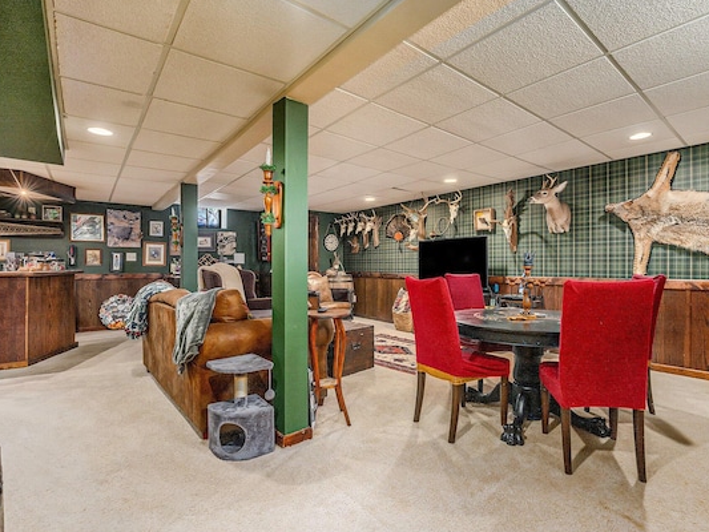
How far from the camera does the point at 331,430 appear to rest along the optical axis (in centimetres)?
272

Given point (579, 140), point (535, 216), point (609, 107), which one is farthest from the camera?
point (535, 216)

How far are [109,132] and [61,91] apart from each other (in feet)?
2.93

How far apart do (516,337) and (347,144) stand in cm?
265

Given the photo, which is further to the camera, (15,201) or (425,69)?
(15,201)

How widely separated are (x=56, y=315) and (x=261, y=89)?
4.61m

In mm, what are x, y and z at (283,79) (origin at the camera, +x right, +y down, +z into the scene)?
(-458, -1235, 2525)

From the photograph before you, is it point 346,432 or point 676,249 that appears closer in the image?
point 346,432

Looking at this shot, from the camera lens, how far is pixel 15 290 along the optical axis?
461 centimetres

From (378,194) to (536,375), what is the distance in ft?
15.2

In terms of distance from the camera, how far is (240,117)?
3236mm

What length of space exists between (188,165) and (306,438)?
375 centimetres

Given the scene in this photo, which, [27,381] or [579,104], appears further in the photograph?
[27,381]

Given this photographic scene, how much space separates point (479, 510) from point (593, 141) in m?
3.68

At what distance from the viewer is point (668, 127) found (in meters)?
3.33

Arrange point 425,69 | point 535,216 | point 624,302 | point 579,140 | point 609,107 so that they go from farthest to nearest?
point 535,216
point 579,140
point 609,107
point 425,69
point 624,302

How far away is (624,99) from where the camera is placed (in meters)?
2.79

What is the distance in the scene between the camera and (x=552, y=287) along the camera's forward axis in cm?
507

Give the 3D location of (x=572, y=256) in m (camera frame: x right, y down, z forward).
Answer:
(2.95, -0.14, 4.94)

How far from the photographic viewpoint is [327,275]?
8.06 m

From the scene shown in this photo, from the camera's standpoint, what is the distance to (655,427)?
8.64 feet

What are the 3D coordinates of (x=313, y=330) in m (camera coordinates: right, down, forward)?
(-0.30, 0.47, 2.82)

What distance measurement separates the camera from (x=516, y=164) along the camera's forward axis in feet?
15.3
